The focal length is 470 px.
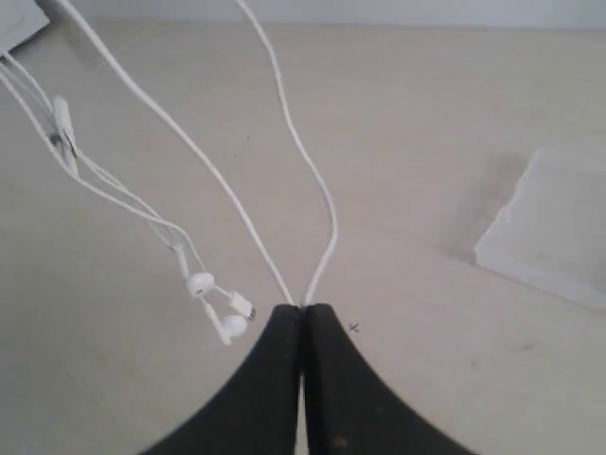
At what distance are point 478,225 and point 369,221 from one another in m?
0.09

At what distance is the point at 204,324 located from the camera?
379 millimetres

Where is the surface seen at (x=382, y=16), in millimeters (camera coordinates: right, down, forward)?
(102, -245, 597)

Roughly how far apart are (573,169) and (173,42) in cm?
66.6

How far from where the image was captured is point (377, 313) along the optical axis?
1.096 feet

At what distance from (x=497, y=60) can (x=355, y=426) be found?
0.50 metres

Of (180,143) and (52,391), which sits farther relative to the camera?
(180,143)

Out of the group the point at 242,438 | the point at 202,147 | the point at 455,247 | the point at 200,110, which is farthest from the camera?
the point at 200,110

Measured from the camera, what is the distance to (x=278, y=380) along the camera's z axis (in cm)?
8.1

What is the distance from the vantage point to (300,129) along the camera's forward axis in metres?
0.52

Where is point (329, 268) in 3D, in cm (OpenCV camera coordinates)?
(2.2, 4.7, 37.5)

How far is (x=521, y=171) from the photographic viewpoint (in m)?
0.38

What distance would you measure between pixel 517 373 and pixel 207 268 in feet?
0.85

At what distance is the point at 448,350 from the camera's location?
0.985 feet

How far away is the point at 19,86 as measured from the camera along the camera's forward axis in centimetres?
90.1

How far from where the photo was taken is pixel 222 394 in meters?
0.08

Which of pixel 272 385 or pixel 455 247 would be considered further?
pixel 455 247
